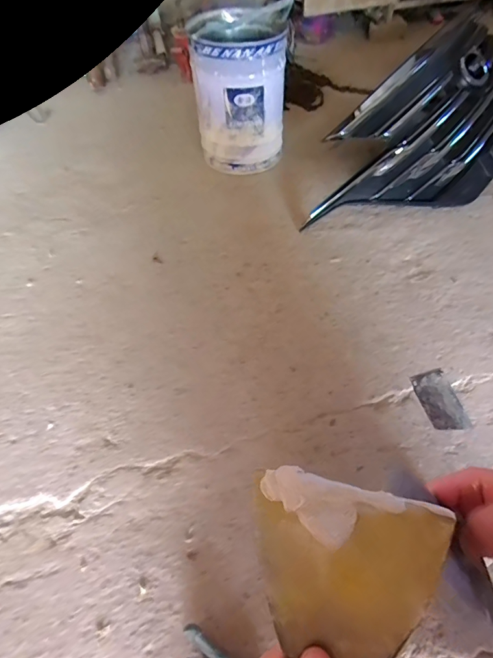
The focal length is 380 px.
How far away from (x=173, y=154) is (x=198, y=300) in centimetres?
61.1

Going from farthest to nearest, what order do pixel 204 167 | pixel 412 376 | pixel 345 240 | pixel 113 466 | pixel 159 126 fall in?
pixel 159 126, pixel 204 167, pixel 345 240, pixel 412 376, pixel 113 466

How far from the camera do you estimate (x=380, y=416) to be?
0.726 m

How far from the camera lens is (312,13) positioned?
1696 millimetres

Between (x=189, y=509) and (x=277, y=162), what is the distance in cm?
105.8

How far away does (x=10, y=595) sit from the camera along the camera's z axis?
0.601m

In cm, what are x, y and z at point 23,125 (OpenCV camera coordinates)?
(-84.3, -77.0, 151.5)

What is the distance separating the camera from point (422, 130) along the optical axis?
50.43 inches

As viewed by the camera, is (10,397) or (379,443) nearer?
(379,443)

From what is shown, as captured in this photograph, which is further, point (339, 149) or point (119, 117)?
point (119, 117)

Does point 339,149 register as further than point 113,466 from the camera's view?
Yes

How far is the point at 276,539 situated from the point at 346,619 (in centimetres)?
4.9

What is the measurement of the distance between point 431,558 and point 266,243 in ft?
3.066

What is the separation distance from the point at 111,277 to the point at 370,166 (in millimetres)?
768

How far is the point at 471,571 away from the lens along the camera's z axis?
0.869ft

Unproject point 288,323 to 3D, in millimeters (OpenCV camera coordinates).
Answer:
(97, -12, 867)

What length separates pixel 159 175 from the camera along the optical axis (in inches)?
48.34

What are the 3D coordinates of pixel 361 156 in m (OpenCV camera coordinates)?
(0.358, -0.533, 1.198)

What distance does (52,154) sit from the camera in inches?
55.31

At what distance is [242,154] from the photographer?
119.4 cm

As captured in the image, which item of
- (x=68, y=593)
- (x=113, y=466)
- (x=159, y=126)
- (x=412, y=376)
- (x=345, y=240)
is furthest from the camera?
(x=159, y=126)

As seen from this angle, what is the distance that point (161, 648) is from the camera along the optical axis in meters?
0.547

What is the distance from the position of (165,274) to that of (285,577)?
85.8cm
